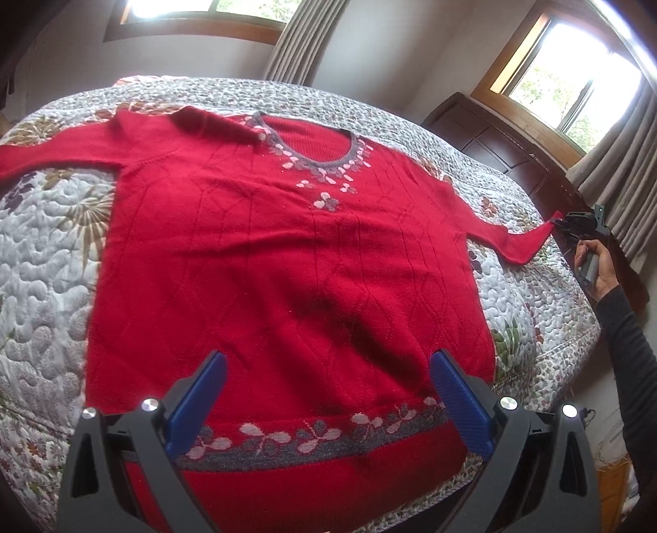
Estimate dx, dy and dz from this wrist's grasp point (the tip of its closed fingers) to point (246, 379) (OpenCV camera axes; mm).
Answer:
(-54, 33, 23)

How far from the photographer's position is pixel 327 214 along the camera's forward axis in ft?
0.831

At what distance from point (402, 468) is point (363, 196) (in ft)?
0.994

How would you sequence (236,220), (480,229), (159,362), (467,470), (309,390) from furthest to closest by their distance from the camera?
(480,229), (467,470), (236,220), (309,390), (159,362)

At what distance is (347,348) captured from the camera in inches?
7.54

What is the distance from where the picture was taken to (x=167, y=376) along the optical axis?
130mm

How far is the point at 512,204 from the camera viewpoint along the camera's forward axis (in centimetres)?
59.4

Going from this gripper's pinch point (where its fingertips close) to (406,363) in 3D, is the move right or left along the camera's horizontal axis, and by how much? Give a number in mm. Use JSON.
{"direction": "right", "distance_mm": 68}

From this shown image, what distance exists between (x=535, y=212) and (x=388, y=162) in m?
0.659

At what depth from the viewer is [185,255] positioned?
6.84 inches

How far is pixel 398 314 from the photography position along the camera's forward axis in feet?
0.728

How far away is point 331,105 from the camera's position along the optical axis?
0.433m

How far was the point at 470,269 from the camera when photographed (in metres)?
0.320

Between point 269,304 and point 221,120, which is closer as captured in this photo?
point 269,304

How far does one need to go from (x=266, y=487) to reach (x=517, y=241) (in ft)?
2.310

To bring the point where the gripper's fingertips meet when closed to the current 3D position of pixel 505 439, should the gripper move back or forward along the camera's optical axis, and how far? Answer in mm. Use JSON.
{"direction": "back", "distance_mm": 80}

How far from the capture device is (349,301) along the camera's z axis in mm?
210

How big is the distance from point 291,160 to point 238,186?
97 mm

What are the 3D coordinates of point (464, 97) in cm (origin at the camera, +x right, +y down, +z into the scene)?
(99.8, -132.0, 128.3)

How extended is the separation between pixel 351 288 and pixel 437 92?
2241 mm

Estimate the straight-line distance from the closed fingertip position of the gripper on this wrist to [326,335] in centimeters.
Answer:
6.1

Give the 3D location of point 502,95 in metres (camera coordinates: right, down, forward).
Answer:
(1.181, -1.238, 1.047)

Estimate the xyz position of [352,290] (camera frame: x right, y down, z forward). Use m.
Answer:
(0.021, 0.010, 0.216)

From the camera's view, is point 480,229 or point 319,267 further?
point 480,229

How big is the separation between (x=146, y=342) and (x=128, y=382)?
1.26 inches

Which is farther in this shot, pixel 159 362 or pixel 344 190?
pixel 344 190

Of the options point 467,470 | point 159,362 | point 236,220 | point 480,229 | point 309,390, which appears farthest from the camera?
point 480,229
